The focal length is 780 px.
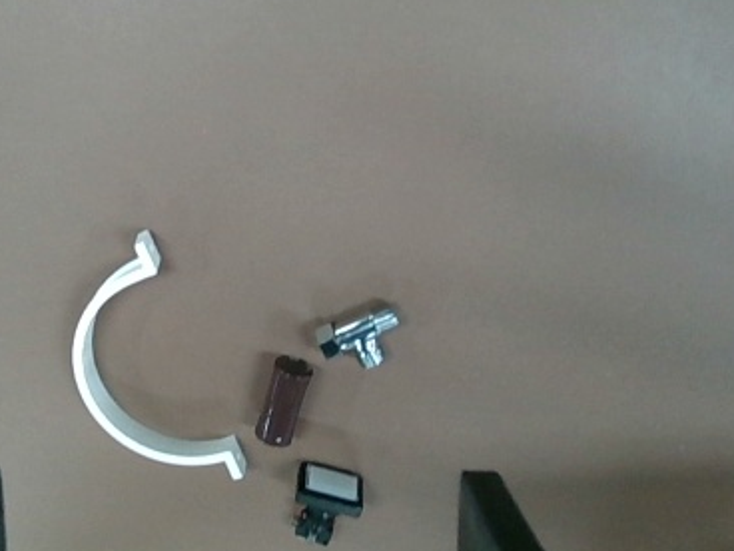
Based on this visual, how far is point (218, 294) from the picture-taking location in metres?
0.560

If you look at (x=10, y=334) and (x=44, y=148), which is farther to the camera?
(x=10, y=334)

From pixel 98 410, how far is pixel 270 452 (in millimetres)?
135

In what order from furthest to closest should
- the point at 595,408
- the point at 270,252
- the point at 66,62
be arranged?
the point at 595,408
the point at 270,252
the point at 66,62

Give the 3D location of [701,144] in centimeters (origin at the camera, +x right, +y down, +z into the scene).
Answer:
(22.3, -8.9, 54.1)

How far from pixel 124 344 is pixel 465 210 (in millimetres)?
269

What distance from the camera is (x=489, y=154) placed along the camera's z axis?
21.07 inches

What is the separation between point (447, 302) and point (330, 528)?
7.89 inches

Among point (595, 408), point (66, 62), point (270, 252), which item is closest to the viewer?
point (66, 62)

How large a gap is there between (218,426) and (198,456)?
0.028m

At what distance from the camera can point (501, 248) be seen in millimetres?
559

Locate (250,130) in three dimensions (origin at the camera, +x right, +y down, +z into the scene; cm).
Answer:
(-8.0, -9.9, 52.0)

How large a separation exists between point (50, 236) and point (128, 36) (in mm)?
155

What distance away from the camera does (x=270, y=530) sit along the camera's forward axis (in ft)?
2.069

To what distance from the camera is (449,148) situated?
1.747 ft

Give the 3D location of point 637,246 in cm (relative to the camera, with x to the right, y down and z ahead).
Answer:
(18.7, -2.1, 56.4)

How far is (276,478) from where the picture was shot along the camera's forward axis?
614 millimetres

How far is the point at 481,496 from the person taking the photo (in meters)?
0.152

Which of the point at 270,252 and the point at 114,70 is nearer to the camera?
the point at 114,70

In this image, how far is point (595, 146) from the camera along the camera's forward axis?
0.538m

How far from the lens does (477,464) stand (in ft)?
2.028

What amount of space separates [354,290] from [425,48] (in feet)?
0.578

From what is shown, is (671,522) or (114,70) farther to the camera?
(671,522)
